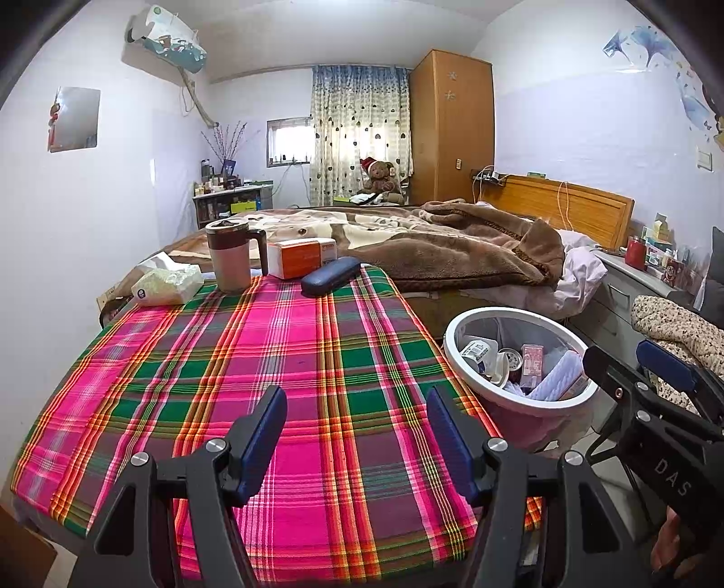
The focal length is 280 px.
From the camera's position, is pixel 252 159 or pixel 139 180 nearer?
pixel 139 180

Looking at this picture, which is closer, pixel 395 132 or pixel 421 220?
pixel 421 220

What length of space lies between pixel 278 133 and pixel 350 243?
7.226 feet

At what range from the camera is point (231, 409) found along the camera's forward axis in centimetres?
24.7

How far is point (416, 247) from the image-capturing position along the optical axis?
81.0 centimetres

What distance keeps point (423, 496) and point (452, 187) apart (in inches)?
89.39

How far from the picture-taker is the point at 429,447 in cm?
21.3

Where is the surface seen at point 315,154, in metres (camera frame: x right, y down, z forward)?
(-0.433, -1.623, 2.406)

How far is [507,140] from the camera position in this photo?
1616mm

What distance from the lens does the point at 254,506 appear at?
159mm

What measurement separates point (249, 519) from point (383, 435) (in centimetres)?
13.3

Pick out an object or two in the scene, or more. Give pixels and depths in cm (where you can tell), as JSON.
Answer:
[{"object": "dark blue glasses case", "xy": [331, 276]}, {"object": "handle", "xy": [263, 251], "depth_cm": 48.6}, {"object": "plaid bench", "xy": [317, 362], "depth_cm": 31.9}, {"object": "tabletop", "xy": [281, 362], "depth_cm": 31.8}]

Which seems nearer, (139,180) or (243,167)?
(139,180)

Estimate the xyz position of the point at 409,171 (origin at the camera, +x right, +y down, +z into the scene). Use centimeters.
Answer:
(51.4, -147.1, 249.8)

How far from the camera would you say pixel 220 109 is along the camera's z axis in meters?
2.041

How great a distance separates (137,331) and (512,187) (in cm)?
212.9

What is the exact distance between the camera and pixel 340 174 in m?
2.541

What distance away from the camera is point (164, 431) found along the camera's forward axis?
208mm
